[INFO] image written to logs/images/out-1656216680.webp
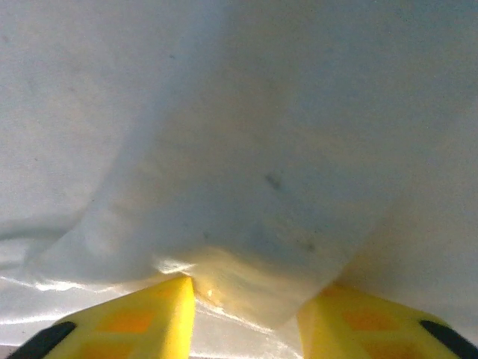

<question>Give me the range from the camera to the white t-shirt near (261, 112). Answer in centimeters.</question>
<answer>Approximately 6.6 cm</answer>
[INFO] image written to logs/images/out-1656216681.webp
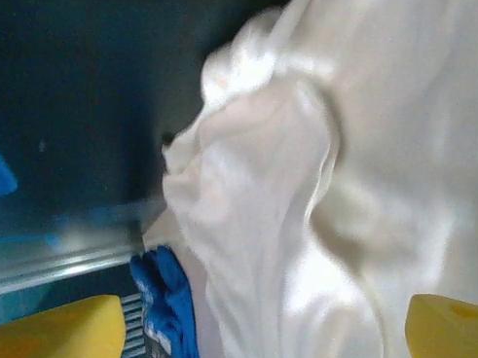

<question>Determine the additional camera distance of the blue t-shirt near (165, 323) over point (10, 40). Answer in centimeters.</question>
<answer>Approximately 32.9 cm</answer>
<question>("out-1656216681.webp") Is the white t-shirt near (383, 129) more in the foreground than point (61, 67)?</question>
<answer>Yes</answer>
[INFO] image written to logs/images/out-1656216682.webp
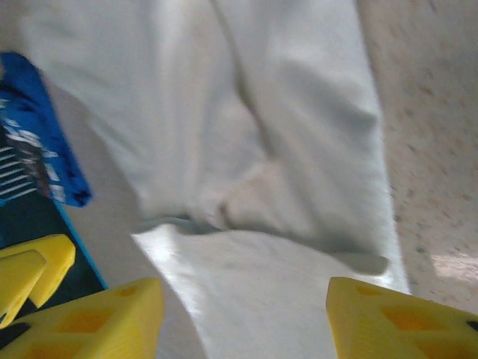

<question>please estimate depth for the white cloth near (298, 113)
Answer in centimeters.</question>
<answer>Approximately 14.2 cm</answer>
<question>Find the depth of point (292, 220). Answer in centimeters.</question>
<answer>Approximately 17.6 cm</answer>
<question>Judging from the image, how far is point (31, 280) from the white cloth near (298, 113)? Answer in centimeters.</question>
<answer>Approximately 19.9 cm</answer>
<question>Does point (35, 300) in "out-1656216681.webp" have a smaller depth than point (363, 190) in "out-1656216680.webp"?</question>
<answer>No</answer>
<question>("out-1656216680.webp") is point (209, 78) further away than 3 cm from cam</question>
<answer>Yes</answer>
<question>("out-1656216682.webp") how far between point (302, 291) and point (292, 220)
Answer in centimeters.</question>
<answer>Approximately 5.8 cm</answer>
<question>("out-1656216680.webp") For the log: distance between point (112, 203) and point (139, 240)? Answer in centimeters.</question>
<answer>Approximately 1.7 cm</answer>
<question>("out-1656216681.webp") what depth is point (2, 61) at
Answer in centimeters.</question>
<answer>Approximately 14.3 cm</answer>
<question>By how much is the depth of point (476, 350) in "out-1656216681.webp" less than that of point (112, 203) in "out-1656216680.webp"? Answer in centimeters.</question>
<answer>3.3 cm</answer>
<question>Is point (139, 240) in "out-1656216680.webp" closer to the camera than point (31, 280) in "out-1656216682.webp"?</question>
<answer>Yes</answer>
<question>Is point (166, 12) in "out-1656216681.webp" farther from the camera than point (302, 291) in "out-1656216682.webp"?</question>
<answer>No</answer>
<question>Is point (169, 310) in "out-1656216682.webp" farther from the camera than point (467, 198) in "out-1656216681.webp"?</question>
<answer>Yes</answer>
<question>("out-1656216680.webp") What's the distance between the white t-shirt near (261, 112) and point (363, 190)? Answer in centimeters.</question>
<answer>Approximately 3.1 cm</answer>
